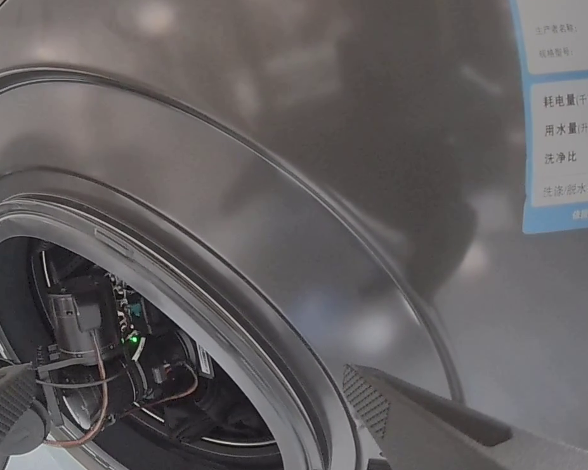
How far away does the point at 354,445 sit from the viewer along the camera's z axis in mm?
150

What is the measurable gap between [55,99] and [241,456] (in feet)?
1.087

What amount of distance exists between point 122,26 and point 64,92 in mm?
40

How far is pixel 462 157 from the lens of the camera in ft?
0.259

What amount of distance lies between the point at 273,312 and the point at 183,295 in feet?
0.123

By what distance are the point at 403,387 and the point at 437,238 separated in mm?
43

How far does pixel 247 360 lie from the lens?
0.453 ft

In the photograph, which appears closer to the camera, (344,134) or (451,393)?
(344,134)

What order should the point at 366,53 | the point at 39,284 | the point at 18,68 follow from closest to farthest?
the point at 366,53 → the point at 18,68 → the point at 39,284

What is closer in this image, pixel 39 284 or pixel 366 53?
pixel 366 53

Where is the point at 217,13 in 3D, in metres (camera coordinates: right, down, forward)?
(-0.017, -0.058, 0.073)

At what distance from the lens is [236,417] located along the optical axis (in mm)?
324

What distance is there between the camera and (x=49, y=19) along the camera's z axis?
79 mm

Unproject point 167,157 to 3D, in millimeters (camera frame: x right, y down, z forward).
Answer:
(-40, -25, 100)

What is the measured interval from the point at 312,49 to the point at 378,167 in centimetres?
3.3

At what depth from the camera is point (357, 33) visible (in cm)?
7.1

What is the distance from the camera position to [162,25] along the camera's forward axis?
77 mm

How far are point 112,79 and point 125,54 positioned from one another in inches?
0.42

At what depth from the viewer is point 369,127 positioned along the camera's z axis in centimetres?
8.1

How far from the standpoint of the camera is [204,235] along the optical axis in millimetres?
114

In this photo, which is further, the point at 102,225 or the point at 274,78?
the point at 102,225

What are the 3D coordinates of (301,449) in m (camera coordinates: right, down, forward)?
(0.010, 0.109, 0.158)

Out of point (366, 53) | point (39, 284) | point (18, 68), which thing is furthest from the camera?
point (39, 284)
